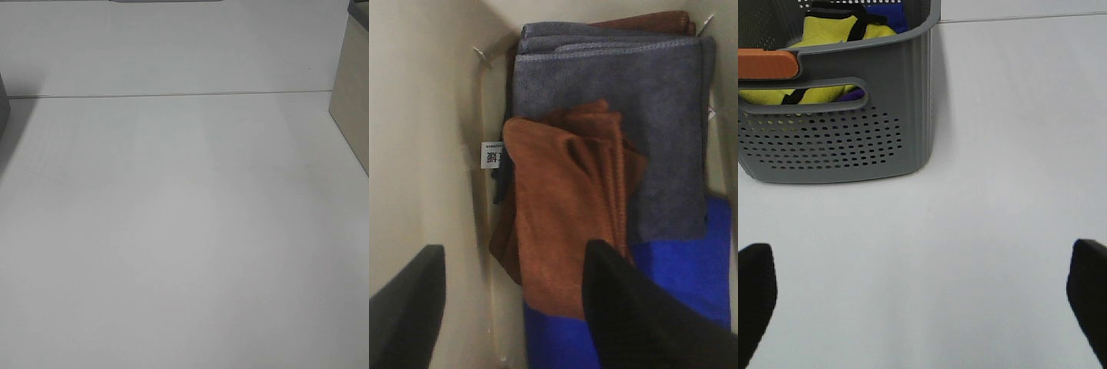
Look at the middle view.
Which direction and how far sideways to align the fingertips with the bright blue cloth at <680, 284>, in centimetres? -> For the fingers to line up with the bright blue cloth at <680, 284>, the hand should shift 13.7 cm right.
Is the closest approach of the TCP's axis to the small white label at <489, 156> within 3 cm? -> No.
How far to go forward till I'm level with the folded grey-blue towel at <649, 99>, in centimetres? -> The remaining forward travel before the fingers are even with the folded grey-blue towel at <649, 99> is 21.1 cm.
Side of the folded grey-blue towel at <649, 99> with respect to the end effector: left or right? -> Aligning the TCP with the folded grey-blue towel at <649, 99> requires a shift to the right.
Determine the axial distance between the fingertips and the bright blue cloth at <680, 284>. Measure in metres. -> Looking down the gripper's axis, the fingertips are behind the bright blue cloth at <680, 284> by 0.152 m.
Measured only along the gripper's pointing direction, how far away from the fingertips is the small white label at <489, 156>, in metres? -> Looking down the gripper's axis, the fingertips are behind the small white label at <489, 156> by 0.245 m.
